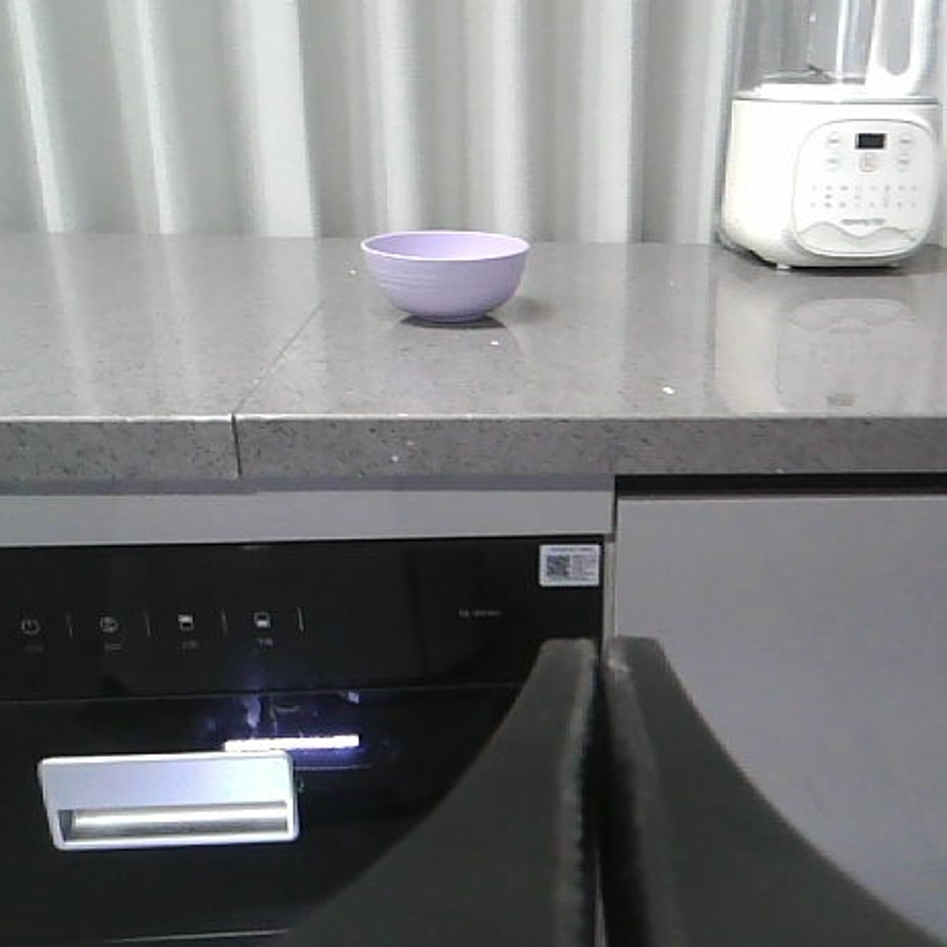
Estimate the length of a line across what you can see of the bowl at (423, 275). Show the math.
Real size ≈ 11.5 cm
Opposite edges: (372, 275), (519, 275)
Size in the image = 519 - 372 = 147 px
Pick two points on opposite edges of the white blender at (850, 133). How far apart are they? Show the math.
Real size ≈ 21.4 cm
Opposite edges: (728, 133), (937, 133)
Size in the image = 937 - 728 = 209 px
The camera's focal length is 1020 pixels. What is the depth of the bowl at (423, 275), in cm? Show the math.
Depth = focal length × real size / size in the image = 1020 × 11.5 / 147 = 79.8 cm
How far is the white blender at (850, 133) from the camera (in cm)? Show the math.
Depth = focal length × real size / size in the image = 1020 × 21.4 / 209 = 104.4 cm
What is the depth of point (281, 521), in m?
0.638
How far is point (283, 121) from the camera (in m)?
1.151
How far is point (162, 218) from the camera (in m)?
1.178
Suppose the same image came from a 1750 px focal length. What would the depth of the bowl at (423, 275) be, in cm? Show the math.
Depth = focal length × real size / size in the image = 1750 × 11.5 / 147 = 136.9 cm
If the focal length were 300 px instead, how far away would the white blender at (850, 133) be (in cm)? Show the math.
Depth = focal length × real size / size in the image = 300 × 21.4 / 209 = 30.7 cm
